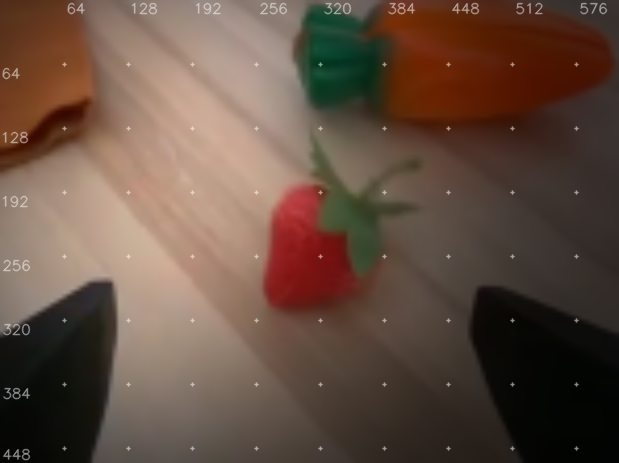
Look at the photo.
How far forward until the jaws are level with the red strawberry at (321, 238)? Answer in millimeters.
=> 46 mm
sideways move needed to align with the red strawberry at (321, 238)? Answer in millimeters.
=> Right: 12 mm
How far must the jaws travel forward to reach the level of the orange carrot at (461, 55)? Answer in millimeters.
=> 84 mm
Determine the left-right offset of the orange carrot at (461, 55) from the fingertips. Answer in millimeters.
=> Right: 55 mm
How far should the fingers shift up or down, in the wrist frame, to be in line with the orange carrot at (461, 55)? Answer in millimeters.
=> Up: 34 mm
